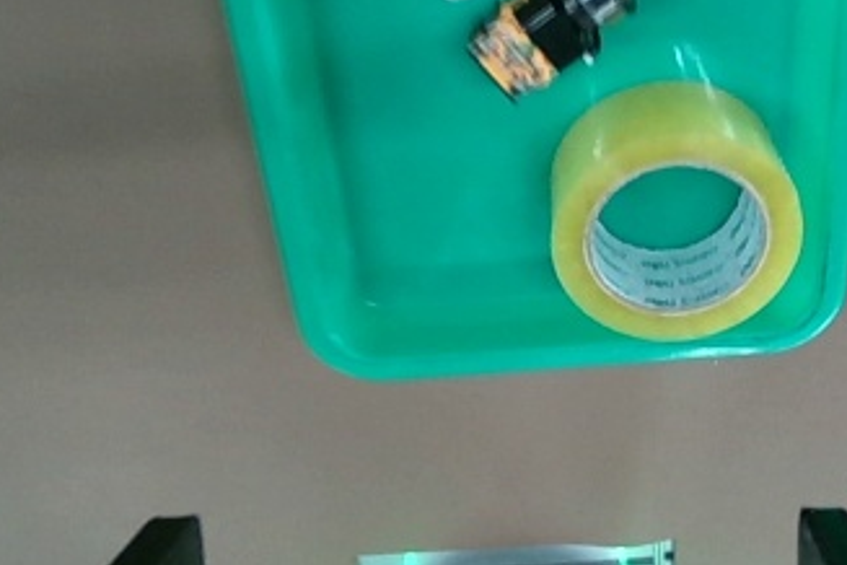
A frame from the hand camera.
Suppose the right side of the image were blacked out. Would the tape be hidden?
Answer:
Yes
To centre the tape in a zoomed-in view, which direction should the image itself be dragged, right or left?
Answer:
Left
